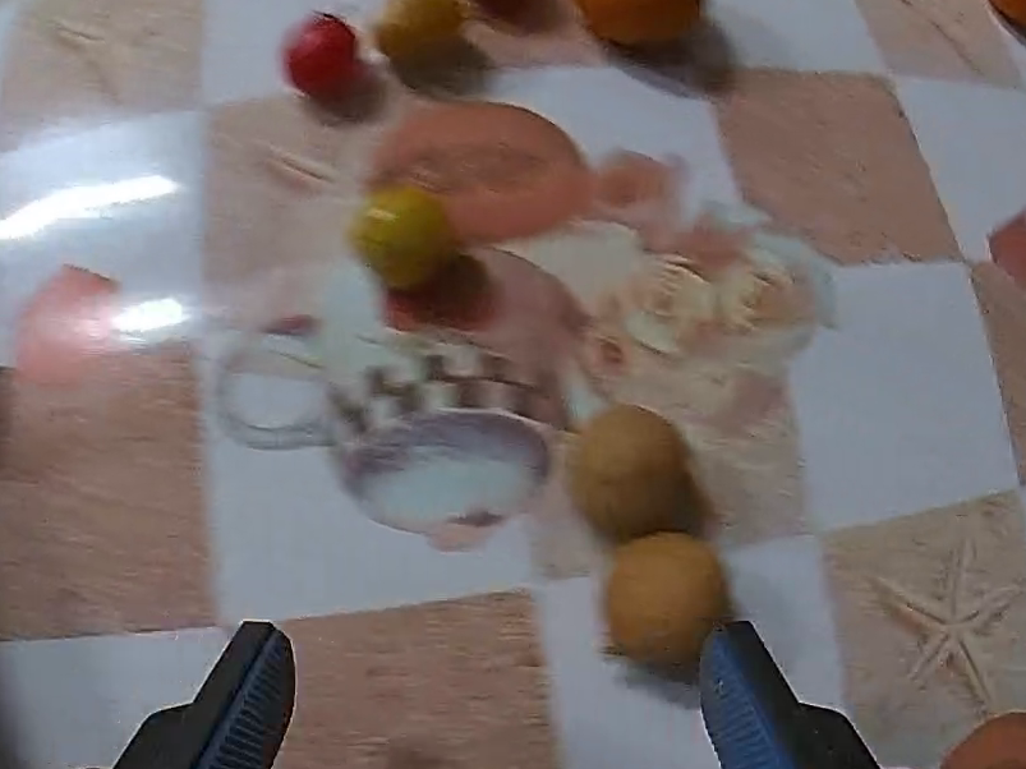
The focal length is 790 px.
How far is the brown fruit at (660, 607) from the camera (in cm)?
14.7
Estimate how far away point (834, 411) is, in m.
0.173
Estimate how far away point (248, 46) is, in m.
0.185
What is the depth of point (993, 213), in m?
0.191
